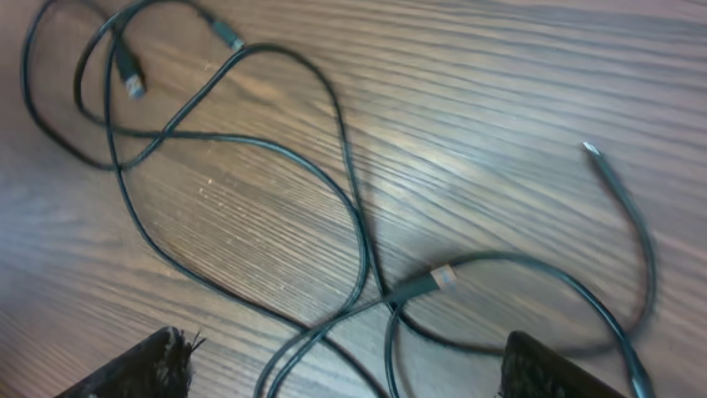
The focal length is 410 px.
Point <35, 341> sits 36.7 cm from the camera.
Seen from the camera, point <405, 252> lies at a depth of 26.9 cm.
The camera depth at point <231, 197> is 30.6 cm.
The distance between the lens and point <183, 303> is 32.0 cm.
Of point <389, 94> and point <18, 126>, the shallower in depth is point <389, 94>.
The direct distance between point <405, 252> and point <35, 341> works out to 35.6 cm.
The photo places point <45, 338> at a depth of 36.4 cm.
